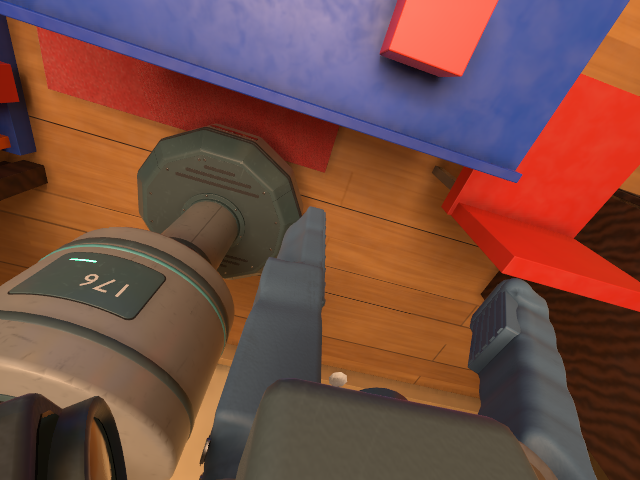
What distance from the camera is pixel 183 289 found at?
0.429 metres

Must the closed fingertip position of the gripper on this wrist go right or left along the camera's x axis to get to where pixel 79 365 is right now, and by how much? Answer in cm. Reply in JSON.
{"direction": "left", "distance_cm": 24.7}

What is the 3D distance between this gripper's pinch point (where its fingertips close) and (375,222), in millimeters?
940

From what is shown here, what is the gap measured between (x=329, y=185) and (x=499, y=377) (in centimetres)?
92.8

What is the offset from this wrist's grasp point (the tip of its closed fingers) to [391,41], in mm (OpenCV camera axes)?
(78, -214, 147)

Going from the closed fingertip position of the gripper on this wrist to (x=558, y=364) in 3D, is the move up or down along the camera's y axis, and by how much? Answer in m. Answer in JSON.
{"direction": "down", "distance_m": 0.045}

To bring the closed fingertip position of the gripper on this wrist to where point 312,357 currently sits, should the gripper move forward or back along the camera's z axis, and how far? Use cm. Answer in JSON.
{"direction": "back", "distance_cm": 8.6}

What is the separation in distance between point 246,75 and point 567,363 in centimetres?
111.1

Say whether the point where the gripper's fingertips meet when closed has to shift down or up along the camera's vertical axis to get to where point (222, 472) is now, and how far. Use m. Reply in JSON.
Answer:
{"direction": "down", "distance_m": 0.042}

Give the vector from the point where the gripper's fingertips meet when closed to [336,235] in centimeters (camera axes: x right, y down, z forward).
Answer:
(6.7, -1.6, 94.8)

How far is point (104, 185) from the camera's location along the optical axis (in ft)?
3.356

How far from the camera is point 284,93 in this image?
0.388 metres

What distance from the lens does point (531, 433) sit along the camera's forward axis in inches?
2.77

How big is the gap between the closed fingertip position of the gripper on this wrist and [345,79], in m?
0.316

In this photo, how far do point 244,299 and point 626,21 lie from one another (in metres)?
1.562

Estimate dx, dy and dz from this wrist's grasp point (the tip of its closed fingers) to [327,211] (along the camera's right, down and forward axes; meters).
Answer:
(0.029, -0.106, 0.896)

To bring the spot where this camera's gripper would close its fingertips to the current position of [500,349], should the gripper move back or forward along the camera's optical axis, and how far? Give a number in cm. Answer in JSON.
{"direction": "back", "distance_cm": 4.1}

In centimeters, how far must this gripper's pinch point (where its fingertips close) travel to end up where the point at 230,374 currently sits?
10.1

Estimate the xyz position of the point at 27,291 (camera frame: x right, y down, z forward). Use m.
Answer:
(-0.347, 0.061, 0.326)

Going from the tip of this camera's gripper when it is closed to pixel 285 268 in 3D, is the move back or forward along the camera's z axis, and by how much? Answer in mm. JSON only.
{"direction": "back", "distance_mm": 61}
